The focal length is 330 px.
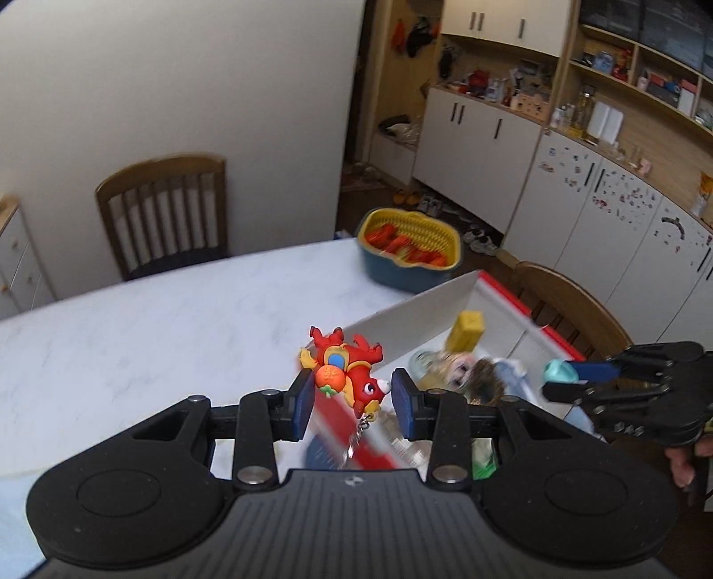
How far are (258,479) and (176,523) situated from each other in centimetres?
2.0

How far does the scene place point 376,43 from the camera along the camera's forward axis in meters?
2.353

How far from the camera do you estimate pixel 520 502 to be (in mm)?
46

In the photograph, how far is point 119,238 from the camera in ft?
3.042

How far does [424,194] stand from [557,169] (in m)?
1.202

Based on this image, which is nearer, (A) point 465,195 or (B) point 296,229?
(B) point 296,229

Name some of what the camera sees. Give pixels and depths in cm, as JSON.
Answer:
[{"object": "white marble bench", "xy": [133, 325], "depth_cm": 42.2}, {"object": "red dragon keychain", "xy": [345, 373], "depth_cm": 15.8}]

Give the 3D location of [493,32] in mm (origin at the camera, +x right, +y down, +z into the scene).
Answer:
(922, -1738, 1523)

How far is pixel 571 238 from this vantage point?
1.640m

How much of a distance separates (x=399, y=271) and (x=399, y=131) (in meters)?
2.606

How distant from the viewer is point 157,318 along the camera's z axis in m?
0.442

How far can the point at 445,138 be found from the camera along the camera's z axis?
221.8 cm

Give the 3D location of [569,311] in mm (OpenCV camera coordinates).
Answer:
(478, 30, 627)

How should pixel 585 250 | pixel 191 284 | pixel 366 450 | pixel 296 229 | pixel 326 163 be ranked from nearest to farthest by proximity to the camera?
1. pixel 366 450
2. pixel 191 284
3. pixel 326 163
4. pixel 296 229
5. pixel 585 250

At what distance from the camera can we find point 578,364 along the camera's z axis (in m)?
0.239

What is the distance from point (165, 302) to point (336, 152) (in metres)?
1.059

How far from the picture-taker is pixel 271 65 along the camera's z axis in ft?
3.024

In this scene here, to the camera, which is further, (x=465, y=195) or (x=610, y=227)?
(x=465, y=195)
